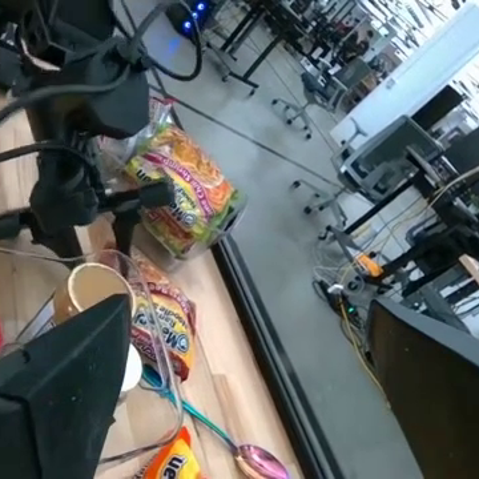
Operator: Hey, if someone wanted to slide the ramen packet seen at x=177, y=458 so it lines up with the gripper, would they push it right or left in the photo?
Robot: Right.
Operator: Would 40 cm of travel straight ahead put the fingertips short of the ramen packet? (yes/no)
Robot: No.
